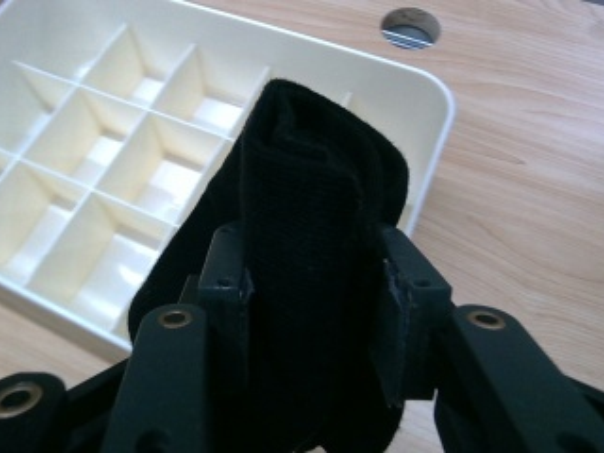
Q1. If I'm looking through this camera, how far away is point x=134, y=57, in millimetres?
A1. Depth: 302mm.

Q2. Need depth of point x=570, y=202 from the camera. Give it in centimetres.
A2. Close to 28.9cm.

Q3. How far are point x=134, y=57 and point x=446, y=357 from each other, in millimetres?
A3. Roughly 315mm.

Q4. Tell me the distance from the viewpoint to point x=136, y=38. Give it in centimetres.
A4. Estimated at 29.3cm.

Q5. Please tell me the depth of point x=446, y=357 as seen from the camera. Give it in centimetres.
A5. The camera is 7.0cm from point x=446, y=357.

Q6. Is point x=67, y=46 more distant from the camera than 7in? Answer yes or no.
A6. Yes.

